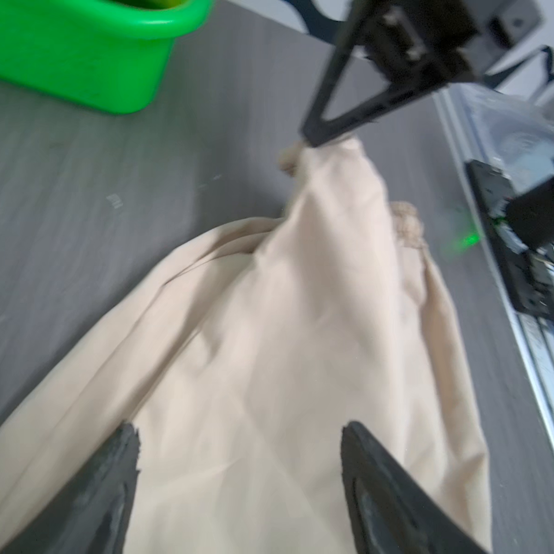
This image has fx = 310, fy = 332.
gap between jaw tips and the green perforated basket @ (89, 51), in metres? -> 0.238 metres
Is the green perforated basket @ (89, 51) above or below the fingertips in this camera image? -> above
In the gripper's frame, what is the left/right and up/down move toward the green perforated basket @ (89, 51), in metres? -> 0.096 metres left, then 0.115 metres up
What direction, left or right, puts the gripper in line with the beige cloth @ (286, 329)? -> right
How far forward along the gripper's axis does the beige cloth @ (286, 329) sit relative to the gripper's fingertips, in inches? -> 3.6 inches
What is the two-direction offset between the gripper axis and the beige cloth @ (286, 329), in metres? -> 0.033 metres right, then 0.031 metres down
